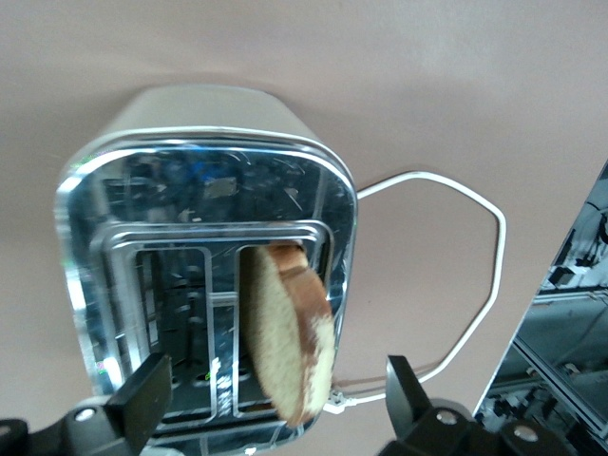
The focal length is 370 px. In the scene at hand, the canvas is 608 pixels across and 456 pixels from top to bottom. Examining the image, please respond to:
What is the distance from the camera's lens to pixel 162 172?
163 millimetres

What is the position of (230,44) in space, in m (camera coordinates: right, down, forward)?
(-0.063, -0.154, 0.304)

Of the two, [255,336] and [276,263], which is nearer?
[276,263]

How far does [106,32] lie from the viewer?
0.919 feet

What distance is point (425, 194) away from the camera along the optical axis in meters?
0.421

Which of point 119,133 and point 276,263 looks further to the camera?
point 276,263

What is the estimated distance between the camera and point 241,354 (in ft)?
0.769

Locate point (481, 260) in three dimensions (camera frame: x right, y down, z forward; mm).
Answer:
(236, 42, 495)

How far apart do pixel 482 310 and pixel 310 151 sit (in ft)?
1.551

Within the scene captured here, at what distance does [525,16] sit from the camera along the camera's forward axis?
353 millimetres

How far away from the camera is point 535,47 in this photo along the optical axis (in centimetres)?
37.0

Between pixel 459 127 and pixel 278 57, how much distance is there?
0.677 ft

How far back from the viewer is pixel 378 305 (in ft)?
1.606

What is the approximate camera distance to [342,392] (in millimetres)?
553

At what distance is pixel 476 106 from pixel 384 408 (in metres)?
0.487

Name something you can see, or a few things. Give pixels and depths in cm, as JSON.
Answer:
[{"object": "bread", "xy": [285, 332], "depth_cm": 18.9}]

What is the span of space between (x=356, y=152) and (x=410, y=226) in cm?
12.2
